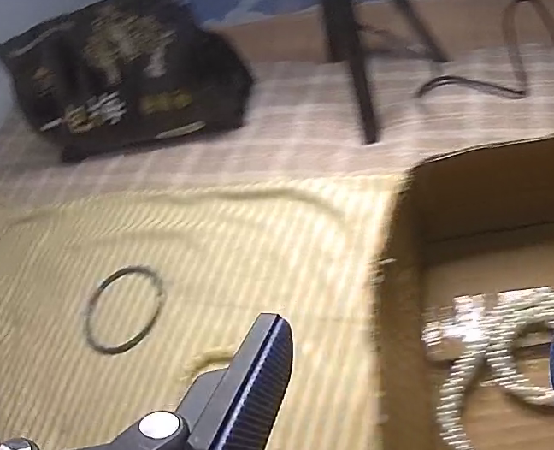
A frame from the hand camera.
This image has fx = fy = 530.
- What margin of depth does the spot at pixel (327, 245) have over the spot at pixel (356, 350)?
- 0.053 metres.
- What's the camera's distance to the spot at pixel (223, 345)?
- 0.319 metres.
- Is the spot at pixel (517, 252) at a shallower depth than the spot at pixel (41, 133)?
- Yes.
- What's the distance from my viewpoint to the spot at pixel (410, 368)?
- 0.231 metres.
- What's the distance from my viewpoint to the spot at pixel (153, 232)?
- 0.405 metres.
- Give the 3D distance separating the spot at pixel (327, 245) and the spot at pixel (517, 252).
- 0.118 metres.
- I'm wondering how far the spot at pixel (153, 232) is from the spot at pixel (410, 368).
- 0.242 metres.
